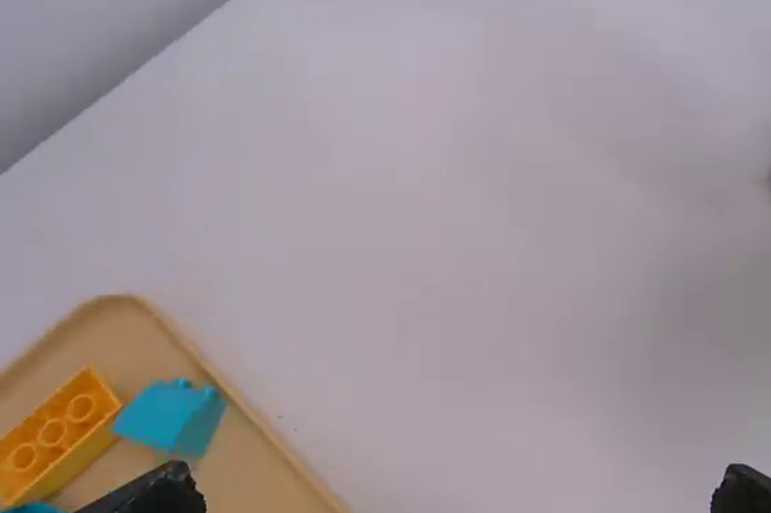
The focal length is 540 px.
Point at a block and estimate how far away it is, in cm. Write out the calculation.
Pixel: (62, 438)
Endpoints: (31, 416), (80, 472)
Size in the image = sqrt((80 - 31)**2 + (472 - 416)**2) = 74 px
Real size ~ 3.7 cm
Distance from the camera = focal length * real size / size in the image = 540 * 3.7 / 74 = 27.0 cm
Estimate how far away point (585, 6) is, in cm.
36.0
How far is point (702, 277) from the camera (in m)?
0.289
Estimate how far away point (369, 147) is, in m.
0.333
